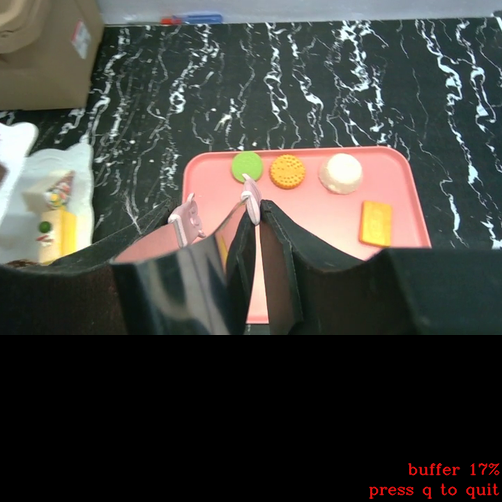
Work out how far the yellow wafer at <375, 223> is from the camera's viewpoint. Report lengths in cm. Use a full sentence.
From where the picture was taken, the yellow wafer at <375, 223> is about 38 cm away.

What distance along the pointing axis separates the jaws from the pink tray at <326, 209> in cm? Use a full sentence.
Depth-wise, along the approach, the pink tray at <326, 209> lies in front of the fingers by 13 cm.

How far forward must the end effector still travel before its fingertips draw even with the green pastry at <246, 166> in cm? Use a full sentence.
The forward offset of the green pastry at <246, 166> from the gripper's fingertips along the approach axis is 19 cm.

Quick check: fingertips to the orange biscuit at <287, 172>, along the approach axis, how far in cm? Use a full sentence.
The orange biscuit at <287, 172> lies ahead of the gripper tips, along the gripper axis, by 18 cm.

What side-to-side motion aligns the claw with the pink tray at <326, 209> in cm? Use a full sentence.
For the fingers to line up with the pink tray at <326, 209>, the hand should shift 13 cm right.

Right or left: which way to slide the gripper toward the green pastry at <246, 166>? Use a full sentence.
With respect to the fingers, the green pastry at <246, 166> is located on the right.

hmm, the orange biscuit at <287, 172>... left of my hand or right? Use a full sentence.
The orange biscuit at <287, 172> is positioned to the gripper's right.

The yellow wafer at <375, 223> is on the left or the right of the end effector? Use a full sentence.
To reach the yellow wafer at <375, 223>, the hand has to go right.

